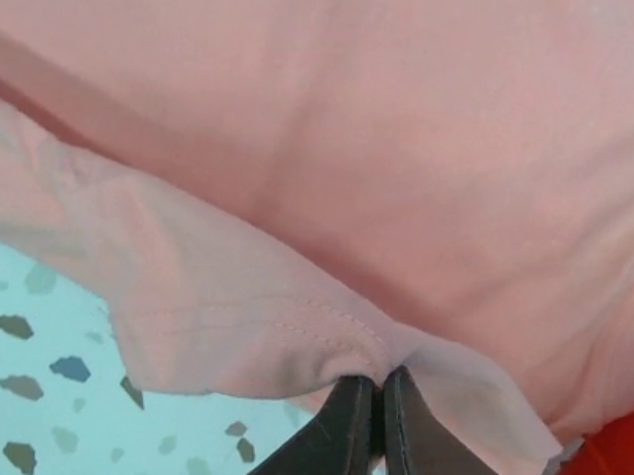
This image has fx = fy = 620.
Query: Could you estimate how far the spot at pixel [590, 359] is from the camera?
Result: Around 28.0 cm.
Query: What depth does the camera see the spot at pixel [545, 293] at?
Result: Around 27.7 cm.
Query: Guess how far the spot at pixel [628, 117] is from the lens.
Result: Around 26.0 cm.
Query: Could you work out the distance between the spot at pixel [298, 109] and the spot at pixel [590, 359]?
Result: Around 17.8 cm.
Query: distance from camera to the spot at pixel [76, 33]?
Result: Around 27.2 cm.
